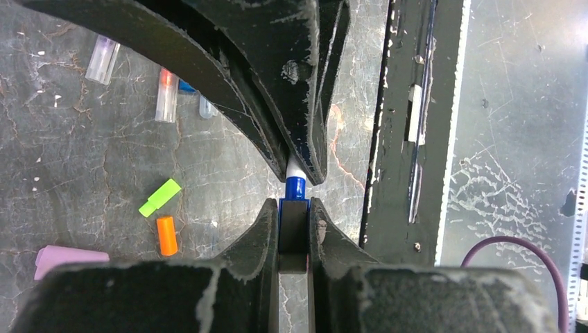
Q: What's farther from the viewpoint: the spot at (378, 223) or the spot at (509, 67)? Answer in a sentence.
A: In this photo, of the spot at (378, 223) and the spot at (509, 67), the more distant one is the spot at (509, 67).
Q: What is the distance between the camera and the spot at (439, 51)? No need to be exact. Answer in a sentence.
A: The spot at (439, 51) sits 376 mm from the camera.
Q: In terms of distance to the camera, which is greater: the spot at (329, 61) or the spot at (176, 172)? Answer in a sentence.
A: Of the spot at (329, 61) and the spot at (176, 172), the one sitting further away is the spot at (176, 172).
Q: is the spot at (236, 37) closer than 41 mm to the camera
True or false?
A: False.
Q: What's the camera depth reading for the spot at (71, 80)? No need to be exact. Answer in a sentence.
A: The spot at (71, 80) lies at roughly 218 mm from the camera.
